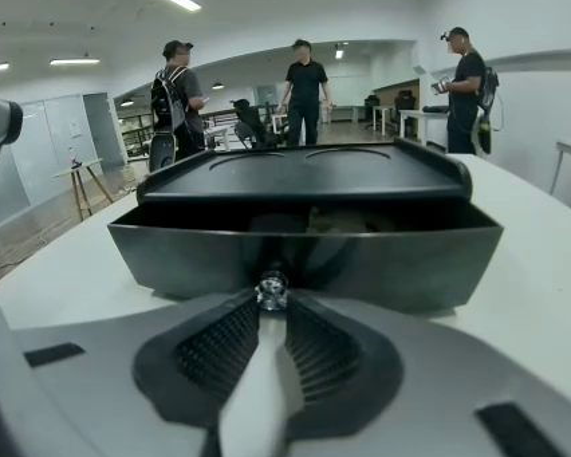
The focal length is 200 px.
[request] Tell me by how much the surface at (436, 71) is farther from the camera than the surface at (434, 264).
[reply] Roughly 2.27 meters farther from the camera.
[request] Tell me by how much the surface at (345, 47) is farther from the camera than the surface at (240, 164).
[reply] Roughly 4.00 meters farther from the camera.
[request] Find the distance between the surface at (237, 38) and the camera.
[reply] About 2.89 meters.
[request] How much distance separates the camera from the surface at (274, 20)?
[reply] Estimated at 2.63 meters.
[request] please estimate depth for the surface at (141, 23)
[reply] The surface at (141, 23) sits about 2.51 meters away.
